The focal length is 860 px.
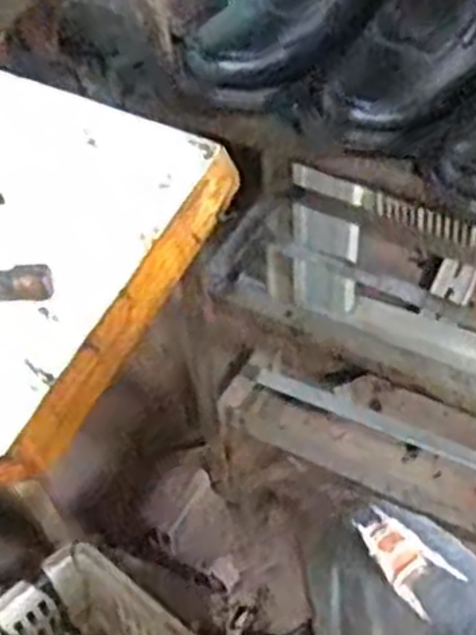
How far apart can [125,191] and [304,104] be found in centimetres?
15.5

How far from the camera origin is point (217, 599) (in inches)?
45.84

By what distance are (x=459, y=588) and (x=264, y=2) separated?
0.478 meters

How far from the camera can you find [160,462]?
1197 millimetres

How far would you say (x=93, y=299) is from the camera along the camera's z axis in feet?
1.920

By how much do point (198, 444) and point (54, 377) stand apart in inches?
26.67

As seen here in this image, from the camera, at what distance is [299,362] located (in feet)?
3.985

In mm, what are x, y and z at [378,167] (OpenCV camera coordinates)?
(110, -115, 679)

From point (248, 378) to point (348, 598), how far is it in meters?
0.536

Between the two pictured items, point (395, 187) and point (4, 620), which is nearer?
point (395, 187)

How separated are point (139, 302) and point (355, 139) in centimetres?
21.3

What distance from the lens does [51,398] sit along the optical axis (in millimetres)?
550

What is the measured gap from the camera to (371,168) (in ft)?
2.238

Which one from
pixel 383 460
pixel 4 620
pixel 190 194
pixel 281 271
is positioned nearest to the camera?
pixel 190 194

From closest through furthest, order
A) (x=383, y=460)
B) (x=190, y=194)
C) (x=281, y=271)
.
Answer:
(x=190, y=194) < (x=281, y=271) < (x=383, y=460)

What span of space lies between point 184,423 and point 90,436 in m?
0.131

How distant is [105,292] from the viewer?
0.588m

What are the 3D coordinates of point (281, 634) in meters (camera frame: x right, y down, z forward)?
(0.061, 0.460, 1.199)

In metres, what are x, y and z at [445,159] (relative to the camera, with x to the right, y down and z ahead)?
(0.147, -0.110, 0.613)

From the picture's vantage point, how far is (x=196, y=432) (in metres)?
1.212

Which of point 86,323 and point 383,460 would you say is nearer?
point 86,323

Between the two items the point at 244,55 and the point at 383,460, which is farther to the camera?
the point at 383,460

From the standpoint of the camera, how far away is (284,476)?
1.239 meters
